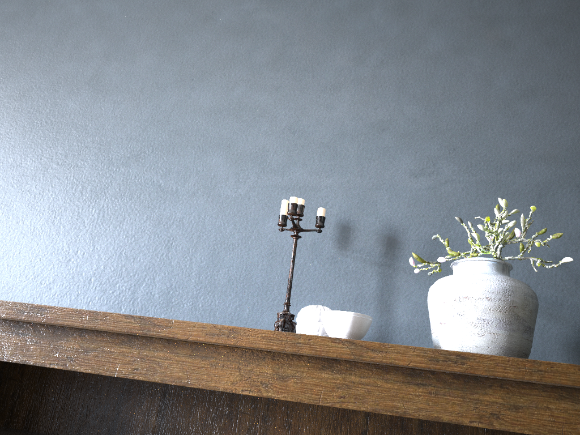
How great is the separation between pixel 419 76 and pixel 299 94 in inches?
16.3

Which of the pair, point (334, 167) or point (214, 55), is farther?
point (214, 55)

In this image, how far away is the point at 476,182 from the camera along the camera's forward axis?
1556 millimetres

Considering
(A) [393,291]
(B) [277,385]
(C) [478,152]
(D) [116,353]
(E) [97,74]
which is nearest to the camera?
(B) [277,385]

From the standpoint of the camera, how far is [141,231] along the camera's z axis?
169cm

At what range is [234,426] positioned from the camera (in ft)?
4.57

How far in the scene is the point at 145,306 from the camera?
5.25ft

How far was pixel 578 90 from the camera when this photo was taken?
1601 millimetres

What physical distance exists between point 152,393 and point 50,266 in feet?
1.95

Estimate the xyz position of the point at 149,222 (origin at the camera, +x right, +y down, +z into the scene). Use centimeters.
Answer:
(-48, -1, 170)

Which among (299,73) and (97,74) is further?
(97,74)

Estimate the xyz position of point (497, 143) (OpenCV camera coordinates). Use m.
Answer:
(0.65, -0.26, 1.59)

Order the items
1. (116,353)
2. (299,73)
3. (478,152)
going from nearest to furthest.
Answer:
(116,353) → (478,152) → (299,73)

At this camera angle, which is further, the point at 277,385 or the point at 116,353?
the point at 116,353

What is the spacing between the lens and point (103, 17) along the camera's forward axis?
2.04 m

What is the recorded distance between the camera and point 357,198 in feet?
5.26

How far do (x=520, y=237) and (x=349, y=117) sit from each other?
74 centimetres

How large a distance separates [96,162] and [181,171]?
33cm

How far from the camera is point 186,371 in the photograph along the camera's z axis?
108cm

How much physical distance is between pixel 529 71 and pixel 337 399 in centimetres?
127

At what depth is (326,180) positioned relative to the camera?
164 cm

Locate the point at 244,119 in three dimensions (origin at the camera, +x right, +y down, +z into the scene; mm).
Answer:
(-161, -375, 1770)

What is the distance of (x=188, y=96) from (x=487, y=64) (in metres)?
1.05
